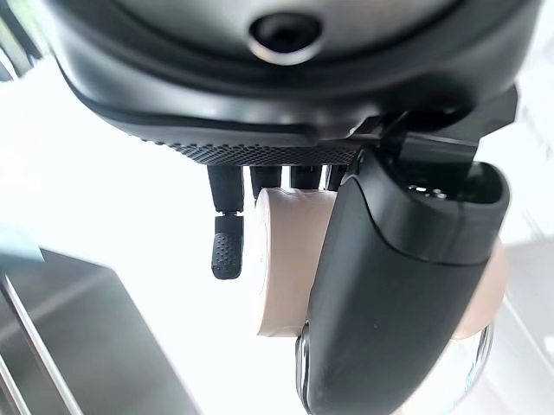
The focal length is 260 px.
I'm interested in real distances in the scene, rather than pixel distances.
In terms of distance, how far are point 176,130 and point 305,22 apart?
36mm

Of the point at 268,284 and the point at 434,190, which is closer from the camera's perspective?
the point at 434,190

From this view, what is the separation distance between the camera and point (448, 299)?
0.231 feet

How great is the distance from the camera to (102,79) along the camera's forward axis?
5.0 cm

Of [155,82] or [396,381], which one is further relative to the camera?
[396,381]

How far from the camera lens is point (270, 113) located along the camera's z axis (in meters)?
0.055

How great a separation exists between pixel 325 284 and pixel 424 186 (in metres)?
0.042

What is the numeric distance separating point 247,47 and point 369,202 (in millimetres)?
43

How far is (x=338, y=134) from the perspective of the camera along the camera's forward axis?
6.2 cm

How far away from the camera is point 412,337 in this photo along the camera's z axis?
0.077 metres

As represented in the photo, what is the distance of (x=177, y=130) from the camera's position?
60mm

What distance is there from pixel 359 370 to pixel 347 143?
0.229 feet

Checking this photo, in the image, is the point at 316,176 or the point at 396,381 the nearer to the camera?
the point at 396,381

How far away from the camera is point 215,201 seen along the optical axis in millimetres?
144

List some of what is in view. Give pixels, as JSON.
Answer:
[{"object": "cup", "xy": [291, 260]}]

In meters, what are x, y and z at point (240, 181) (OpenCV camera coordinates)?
(-0.028, -0.020, 0.146)

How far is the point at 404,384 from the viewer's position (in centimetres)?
8.3

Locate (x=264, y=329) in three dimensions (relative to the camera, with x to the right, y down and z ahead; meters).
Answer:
(-0.010, 0.044, 0.102)
